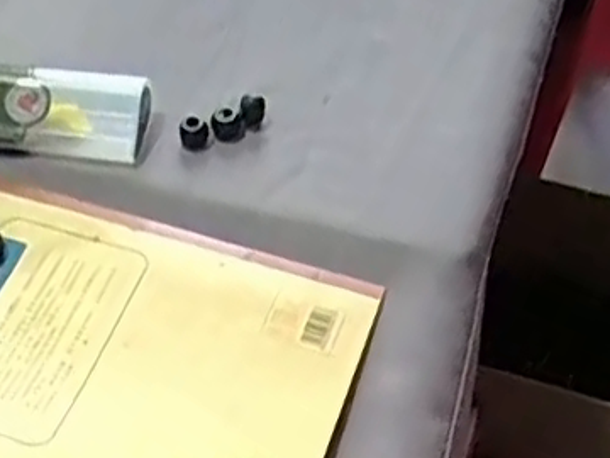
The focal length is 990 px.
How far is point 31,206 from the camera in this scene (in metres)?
0.48

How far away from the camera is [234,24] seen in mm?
564

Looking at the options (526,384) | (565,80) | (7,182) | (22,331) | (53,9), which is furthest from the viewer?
(565,80)

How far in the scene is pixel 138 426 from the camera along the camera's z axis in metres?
0.41

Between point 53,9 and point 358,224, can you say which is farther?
point 53,9

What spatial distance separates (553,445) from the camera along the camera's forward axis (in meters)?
0.87

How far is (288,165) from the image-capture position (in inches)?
19.49

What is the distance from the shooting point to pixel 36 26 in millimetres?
576

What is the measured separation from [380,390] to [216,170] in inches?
5.63

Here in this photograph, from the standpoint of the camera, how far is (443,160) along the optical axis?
49.4 cm

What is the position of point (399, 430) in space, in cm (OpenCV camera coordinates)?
(4.0, 8.5, 41.4)

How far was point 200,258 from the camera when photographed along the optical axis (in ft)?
1.51

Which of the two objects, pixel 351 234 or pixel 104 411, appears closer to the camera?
pixel 104 411

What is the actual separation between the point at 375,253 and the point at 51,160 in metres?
0.17

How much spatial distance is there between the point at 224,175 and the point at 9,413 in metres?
0.16

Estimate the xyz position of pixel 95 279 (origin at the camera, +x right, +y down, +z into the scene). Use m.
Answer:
(-0.096, 0.023, 0.450)

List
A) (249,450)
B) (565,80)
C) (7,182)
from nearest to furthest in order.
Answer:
(249,450)
(7,182)
(565,80)

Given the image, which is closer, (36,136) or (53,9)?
(36,136)

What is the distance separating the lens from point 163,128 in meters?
0.50

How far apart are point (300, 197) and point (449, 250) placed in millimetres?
76

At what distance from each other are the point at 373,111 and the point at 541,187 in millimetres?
473

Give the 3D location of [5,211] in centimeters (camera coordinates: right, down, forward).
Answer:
(-14.5, -0.9, 47.7)
